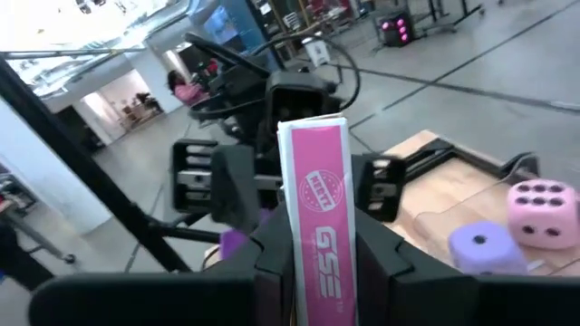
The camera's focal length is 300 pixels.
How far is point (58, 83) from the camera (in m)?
4.951
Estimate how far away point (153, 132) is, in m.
5.791
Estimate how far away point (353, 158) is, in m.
0.218
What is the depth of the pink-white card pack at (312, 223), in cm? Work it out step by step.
Real span ≈ 1.7 cm
Endpoints: (290, 226), (354, 220)
Apparent span = √((354 − 290)² + (226 − 220)²) = 64 px
Distance from the camera = focal length × real span ÷ apparent span = 300 × 1.7 ÷ 64 = 8.0 cm
